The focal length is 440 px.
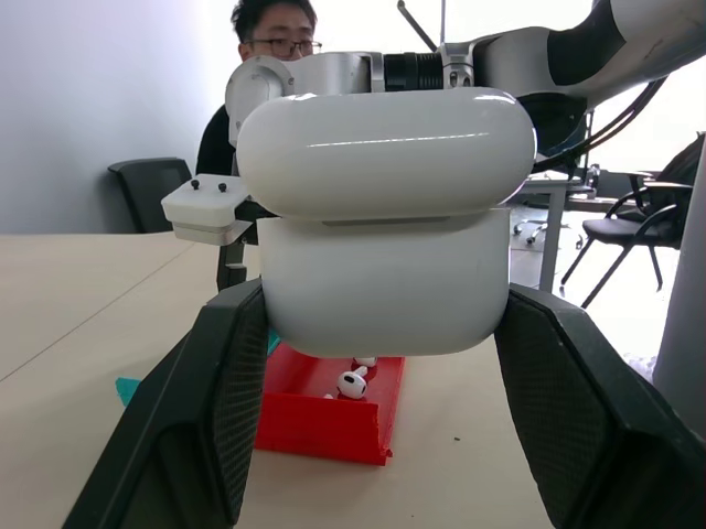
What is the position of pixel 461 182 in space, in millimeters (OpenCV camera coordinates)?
(19, -14, 75)

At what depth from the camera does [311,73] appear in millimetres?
253

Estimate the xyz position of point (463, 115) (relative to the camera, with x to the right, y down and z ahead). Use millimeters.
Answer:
(19, -26, 74)

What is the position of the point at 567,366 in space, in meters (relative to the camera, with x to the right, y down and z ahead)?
(0.033, 0.015, 0.066)

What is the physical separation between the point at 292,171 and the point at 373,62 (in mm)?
228

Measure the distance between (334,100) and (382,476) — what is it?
232 millimetres

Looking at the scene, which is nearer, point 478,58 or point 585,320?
point 585,320

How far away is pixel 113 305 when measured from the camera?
49.7 cm

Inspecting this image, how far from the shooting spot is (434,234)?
84mm

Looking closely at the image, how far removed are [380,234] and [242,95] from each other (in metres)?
0.205

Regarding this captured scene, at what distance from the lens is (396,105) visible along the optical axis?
0.076m

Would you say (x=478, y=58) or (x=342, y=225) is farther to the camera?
(x=478, y=58)

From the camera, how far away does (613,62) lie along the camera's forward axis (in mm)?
262

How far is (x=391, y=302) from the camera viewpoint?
86mm

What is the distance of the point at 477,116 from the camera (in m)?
0.074

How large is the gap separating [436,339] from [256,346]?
36 millimetres

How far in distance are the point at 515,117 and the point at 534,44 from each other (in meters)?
0.256

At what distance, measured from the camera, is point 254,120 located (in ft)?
0.261

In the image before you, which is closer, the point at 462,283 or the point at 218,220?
the point at 462,283

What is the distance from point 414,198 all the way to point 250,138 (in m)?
0.031

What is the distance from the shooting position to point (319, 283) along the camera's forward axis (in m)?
0.086
